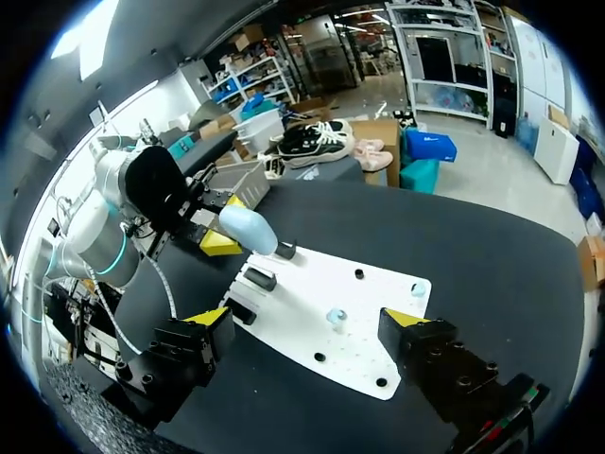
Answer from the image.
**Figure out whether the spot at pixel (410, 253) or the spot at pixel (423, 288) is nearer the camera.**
spot at pixel (423, 288)

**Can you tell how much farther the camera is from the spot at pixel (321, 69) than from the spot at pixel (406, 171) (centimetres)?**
255.9

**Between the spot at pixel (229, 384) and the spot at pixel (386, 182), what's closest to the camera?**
spot at pixel (229, 384)

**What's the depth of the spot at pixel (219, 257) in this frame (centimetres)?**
40.0

